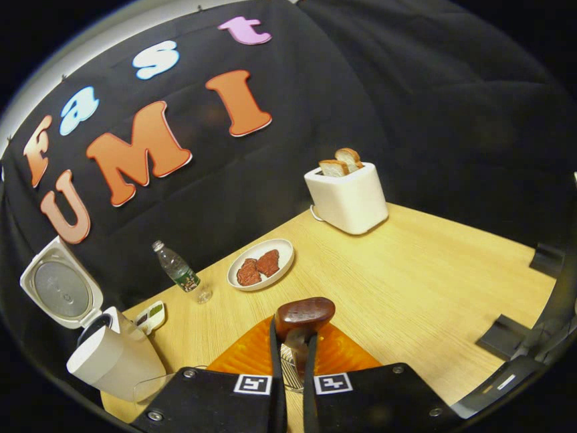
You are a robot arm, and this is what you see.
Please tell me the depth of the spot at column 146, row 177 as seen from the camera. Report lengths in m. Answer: 0.627 m.
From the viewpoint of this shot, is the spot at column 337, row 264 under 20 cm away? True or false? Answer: False.
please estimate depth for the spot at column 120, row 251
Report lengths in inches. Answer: 26.2 in.
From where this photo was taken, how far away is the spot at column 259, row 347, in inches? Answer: 3.7 in.
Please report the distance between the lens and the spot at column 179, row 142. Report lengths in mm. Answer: 640 mm.
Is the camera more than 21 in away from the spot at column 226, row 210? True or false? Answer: True.
